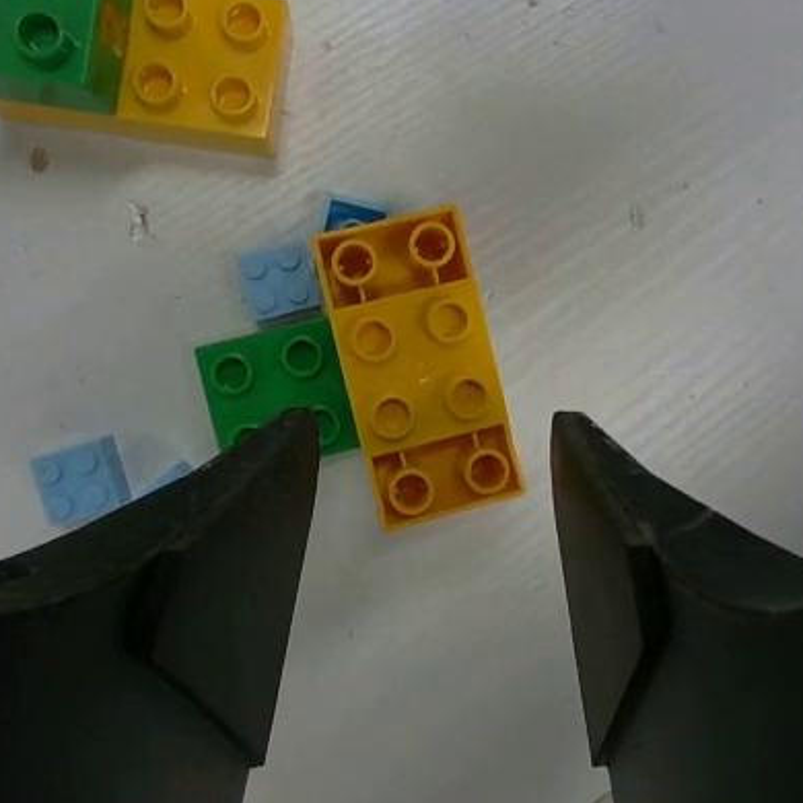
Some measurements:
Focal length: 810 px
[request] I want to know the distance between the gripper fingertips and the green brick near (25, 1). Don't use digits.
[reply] eleven centimetres
